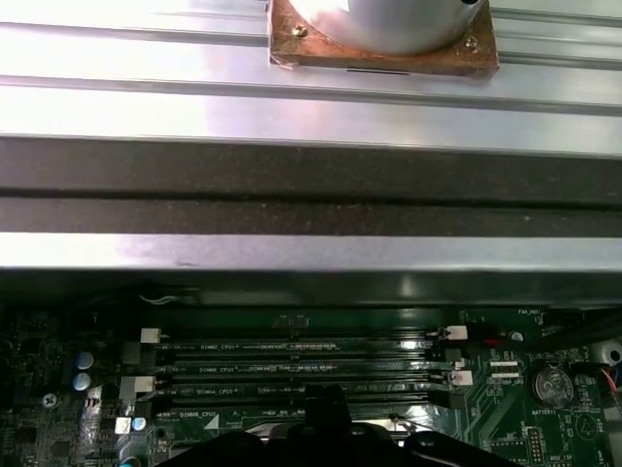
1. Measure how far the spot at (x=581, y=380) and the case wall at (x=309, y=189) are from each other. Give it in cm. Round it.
22 centimeters.
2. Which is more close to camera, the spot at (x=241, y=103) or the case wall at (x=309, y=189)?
The case wall at (x=309, y=189).
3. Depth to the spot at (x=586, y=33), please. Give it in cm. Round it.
30 centimeters.
